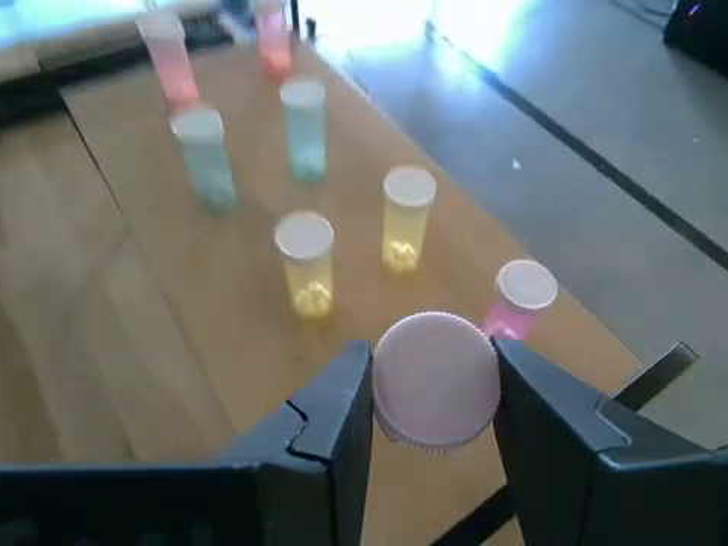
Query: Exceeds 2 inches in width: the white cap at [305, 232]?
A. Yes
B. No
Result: B.
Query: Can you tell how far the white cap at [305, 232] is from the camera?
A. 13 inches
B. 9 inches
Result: B.
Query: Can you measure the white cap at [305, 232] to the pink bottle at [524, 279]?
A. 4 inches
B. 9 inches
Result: A.
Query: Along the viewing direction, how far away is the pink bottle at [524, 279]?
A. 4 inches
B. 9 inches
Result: B.
